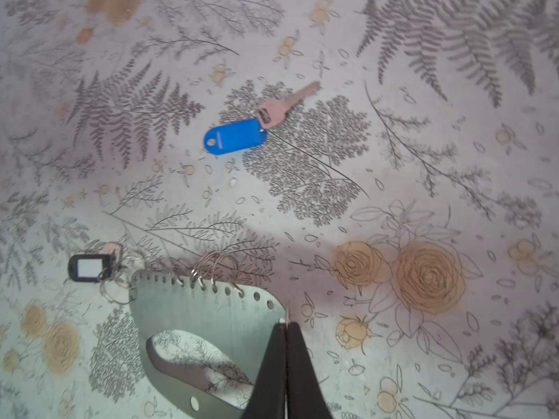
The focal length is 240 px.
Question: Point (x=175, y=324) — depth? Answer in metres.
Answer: About 0.169 metres.

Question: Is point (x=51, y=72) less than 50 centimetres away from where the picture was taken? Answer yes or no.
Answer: Yes.

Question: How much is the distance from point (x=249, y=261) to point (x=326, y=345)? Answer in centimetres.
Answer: About 7.2 centimetres.

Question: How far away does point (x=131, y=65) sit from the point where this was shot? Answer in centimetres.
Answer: About 23.2 centimetres.

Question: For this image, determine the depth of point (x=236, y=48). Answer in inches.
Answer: About 8.0 inches.

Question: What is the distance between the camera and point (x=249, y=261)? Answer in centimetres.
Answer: About 17.2 centimetres.

